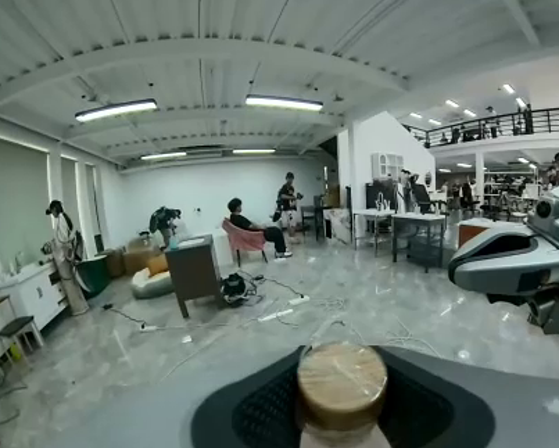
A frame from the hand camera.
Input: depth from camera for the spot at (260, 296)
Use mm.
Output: 2525 mm.
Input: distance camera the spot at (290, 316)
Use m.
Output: 1.952 m.
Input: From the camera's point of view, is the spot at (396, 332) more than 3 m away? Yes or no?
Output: No.
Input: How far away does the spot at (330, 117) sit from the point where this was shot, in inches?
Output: 168.2 in.
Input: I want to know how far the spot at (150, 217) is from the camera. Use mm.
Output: 6083 mm.
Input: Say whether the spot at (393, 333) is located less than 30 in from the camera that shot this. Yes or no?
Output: No.
